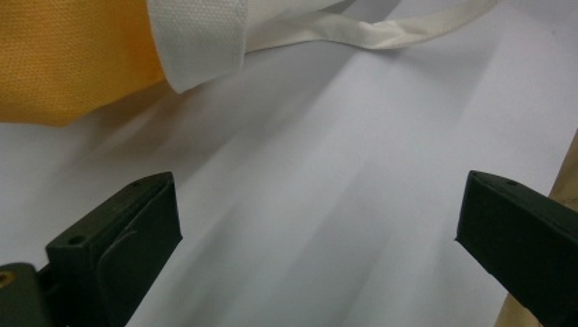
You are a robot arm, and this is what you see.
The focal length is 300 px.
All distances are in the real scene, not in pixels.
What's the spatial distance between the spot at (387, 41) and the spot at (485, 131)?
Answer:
Close to 74 mm.
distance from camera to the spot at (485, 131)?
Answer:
About 156 mm from the camera.
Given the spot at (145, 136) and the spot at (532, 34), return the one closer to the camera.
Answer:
Closer: the spot at (145, 136)
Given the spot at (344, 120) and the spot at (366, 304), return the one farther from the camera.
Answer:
I think the spot at (344, 120).
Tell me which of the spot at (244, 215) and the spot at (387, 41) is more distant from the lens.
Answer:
I think the spot at (387, 41).
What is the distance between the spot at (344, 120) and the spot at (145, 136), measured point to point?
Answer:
I'd say 99 mm.
